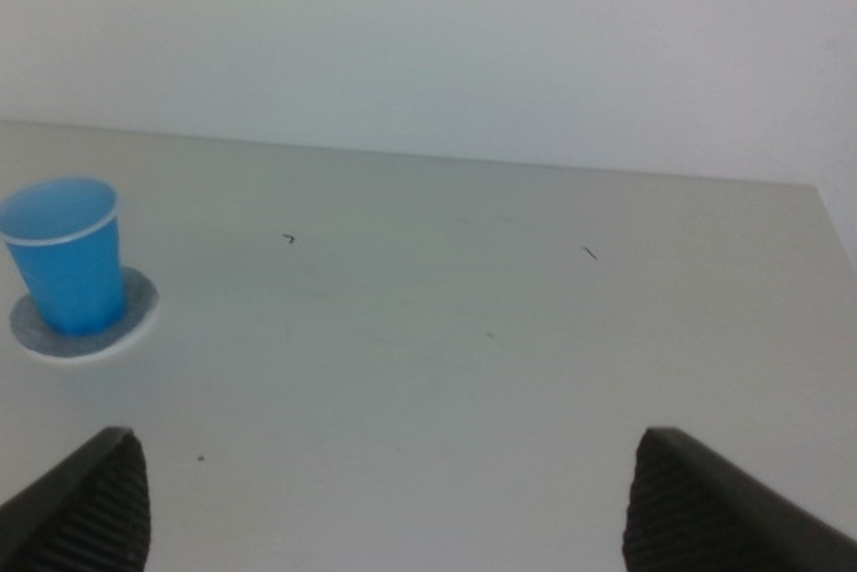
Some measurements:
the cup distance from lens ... 18.3 inches
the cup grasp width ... 2.2 inches
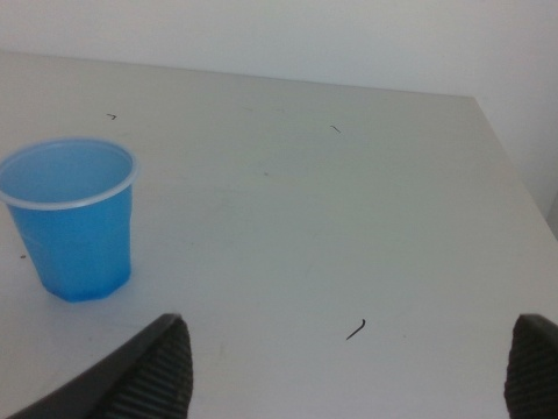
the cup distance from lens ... 11.9 inches
